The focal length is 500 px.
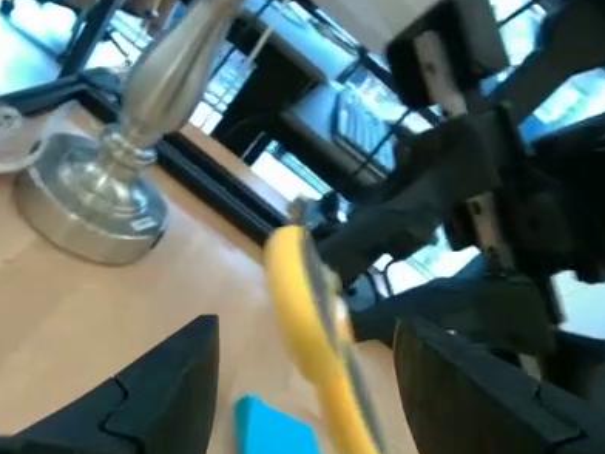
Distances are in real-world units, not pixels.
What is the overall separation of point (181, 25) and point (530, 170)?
0.255m

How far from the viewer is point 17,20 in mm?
2377

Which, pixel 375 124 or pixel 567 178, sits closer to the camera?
pixel 567 178

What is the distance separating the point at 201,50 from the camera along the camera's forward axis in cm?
35.5

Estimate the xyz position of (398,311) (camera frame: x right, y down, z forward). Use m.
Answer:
(0.039, 0.034, 0.207)

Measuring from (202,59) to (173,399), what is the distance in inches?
13.04

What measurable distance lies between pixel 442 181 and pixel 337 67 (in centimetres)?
78.1

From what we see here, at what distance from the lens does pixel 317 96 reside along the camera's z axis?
104.6 centimetres

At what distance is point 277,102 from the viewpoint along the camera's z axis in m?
0.858

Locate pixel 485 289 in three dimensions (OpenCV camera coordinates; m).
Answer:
(0.071, 0.025, 0.205)

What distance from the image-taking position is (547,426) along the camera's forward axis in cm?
6.3

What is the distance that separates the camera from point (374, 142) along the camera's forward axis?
40.06 inches

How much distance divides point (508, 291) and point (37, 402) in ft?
0.838

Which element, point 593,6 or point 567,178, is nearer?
point 567,178

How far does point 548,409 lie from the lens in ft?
0.223

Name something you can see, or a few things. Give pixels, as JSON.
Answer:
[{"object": "yellow handles", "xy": [324, 352]}]

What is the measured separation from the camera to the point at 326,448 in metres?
0.419

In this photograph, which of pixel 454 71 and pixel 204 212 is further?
pixel 204 212
